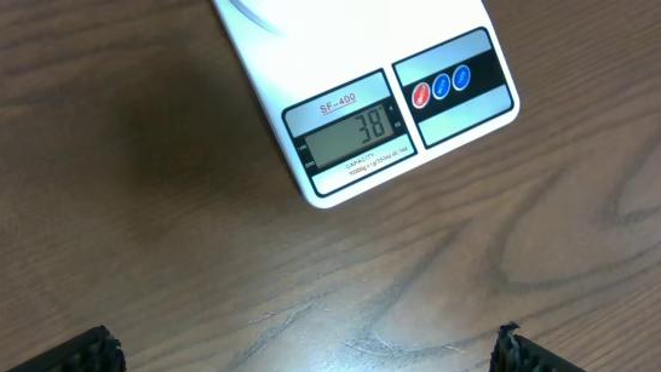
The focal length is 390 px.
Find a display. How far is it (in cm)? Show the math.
Position in the image: (361, 131)
Edge pixels: (312, 153), (388, 118)
Size in the image = √((388 − 312)² + (153 − 118)²) = 84 px
Physical size ≈ 5.1 cm
Distance = focal length × physical size / size in the image = 390 × 5.1 / 84 = 23.7 cm
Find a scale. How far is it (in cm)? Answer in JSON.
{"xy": [380, 74], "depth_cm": 23.3}
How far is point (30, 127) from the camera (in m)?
0.227
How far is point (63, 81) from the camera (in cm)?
23.1
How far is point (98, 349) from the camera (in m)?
0.089
